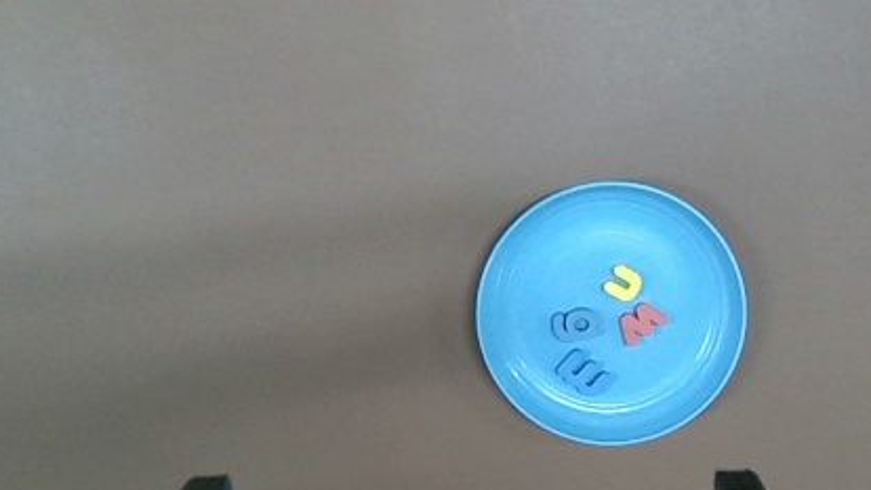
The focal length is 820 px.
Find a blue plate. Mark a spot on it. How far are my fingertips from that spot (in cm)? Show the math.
Where the fingertips would meet: at (476, 484), depth ~ 16.4 cm
Blue plate: at (613, 312), depth ~ 61.5 cm
Forward = object depth - fingertip depth = 61.5 - 16.4 = 45.1 cm
Right of the fingertips ~ 7.3 cm
Down from the fingertips ~ 3.4 cm
Distance = sqrt(forward**2 + right**2 + down**2) = sqrt(45.1**2 + 7.3**2 + 3.4**2) = 45.8 cm
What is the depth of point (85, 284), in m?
0.624
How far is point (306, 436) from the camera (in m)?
0.635
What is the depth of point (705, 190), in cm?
60.8
